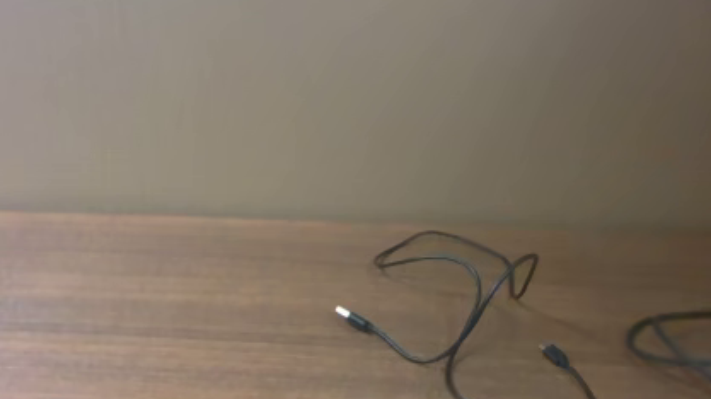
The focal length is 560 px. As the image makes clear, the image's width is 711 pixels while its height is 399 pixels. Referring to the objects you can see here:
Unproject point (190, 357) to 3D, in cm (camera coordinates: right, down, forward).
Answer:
(-12.1, 11.5, 39.6)

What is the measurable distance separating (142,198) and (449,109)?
36.0cm

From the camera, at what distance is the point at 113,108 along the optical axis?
59.5 cm

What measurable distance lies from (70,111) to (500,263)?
48.0cm

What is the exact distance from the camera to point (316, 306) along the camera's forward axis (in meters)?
0.466

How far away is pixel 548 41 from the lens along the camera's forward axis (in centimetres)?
57.4

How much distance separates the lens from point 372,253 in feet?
1.844

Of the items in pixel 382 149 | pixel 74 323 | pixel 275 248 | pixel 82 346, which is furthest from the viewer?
pixel 382 149

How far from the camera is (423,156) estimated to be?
61.8cm

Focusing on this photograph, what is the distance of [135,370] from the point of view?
0.379m

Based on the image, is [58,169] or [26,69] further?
[58,169]

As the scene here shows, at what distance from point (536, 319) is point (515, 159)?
219mm

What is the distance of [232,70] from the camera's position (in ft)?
1.906

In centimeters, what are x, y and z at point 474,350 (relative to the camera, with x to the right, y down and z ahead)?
(9.1, 11.5, 41.5)

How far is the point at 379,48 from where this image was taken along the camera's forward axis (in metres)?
0.575

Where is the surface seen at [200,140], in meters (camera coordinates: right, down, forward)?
(-0.170, -0.064, 0.610)

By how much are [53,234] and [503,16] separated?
0.515 meters

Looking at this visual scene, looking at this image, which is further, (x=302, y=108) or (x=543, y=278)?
(x=302, y=108)

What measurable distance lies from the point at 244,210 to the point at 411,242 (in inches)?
7.82

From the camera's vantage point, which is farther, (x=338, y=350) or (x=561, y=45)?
(x=561, y=45)

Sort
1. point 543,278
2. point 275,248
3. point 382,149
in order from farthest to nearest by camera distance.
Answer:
point 382,149, point 275,248, point 543,278

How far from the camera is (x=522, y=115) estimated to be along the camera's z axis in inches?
23.72
